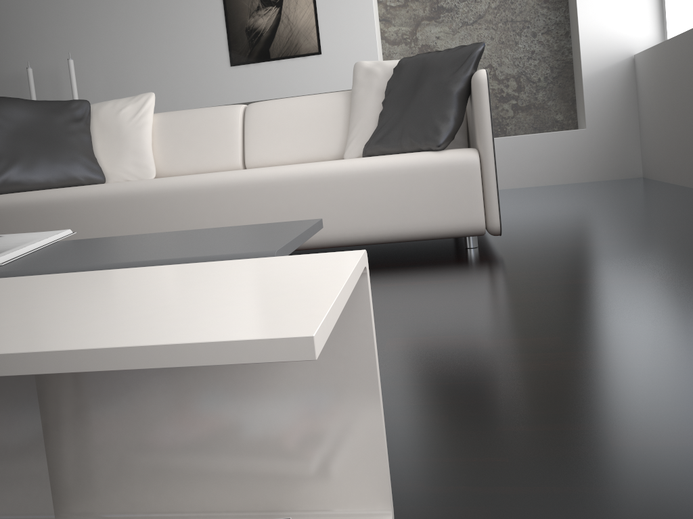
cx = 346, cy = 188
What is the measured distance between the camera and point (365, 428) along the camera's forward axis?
656mm

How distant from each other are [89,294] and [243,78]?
170 inches

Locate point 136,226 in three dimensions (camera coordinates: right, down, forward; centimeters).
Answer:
(-82, 15, 233)

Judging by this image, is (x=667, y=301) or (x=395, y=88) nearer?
(x=667, y=301)

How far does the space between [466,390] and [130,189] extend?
173cm

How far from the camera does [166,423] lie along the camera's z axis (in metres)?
0.69

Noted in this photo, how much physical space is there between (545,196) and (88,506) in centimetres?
336

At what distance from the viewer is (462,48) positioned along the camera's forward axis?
2.32 m

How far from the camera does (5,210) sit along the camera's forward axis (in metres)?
2.40

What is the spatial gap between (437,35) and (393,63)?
2.13 m

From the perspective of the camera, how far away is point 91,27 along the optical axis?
16.2 ft

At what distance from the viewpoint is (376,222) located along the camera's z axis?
2200 millimetres

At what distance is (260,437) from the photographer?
67 cm

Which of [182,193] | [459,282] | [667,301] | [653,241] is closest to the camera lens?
[667,301]

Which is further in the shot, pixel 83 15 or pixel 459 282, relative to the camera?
pixel 83 15

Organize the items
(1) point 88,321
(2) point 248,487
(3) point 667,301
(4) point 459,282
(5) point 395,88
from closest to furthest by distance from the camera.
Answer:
(1) point 88,321 < (2) point 248,487 < (3) point 667,301 < (4) point 459,282 < (5) point 395,88

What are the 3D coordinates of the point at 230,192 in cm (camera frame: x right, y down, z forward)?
(-44, 2, 227)

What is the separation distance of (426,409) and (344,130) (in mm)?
1941

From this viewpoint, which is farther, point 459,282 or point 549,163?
point 549,163

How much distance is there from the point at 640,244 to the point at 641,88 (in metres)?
2.48

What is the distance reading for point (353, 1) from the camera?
4529mm

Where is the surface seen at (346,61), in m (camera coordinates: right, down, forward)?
(0.00, -0.98, 4.57)

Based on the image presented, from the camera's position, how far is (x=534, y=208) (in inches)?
126
